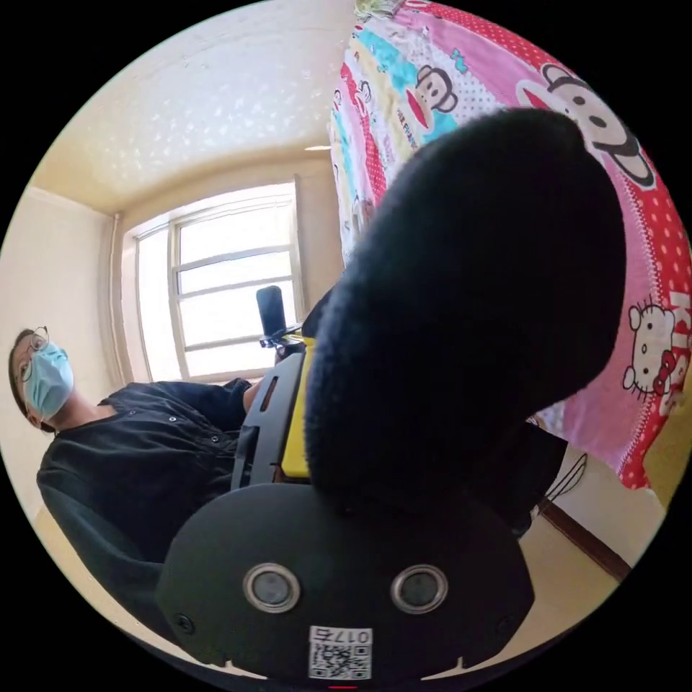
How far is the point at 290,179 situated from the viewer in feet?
4.954

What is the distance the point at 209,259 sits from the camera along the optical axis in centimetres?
172.0

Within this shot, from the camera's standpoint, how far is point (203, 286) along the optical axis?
5.795 ft

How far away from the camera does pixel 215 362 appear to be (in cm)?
193.1

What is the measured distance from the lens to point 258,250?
1820mm

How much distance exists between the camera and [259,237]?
1805mm

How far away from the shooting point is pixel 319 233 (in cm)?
165.0

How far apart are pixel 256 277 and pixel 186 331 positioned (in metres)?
1.009

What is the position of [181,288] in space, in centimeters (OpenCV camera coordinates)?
(-183.5, -72.2, 170.7)

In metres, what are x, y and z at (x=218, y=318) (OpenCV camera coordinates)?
(-1.370, -0.384, 1.871)

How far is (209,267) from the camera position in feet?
5.725

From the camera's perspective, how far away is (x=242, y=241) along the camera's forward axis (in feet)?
5.832

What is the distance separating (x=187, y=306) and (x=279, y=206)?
1.474m

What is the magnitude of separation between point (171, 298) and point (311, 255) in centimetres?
163.7

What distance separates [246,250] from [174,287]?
922 millimetres

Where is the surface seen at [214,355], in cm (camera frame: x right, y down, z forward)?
(-145.1, 0.5, 191.9)
